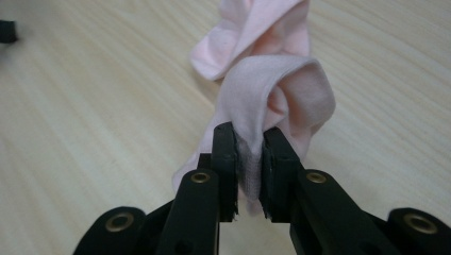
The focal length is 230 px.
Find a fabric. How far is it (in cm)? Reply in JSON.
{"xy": [261, 29], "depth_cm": 15.3}
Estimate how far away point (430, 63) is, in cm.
18.0
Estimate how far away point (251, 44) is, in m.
0.155
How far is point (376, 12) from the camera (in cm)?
19.7
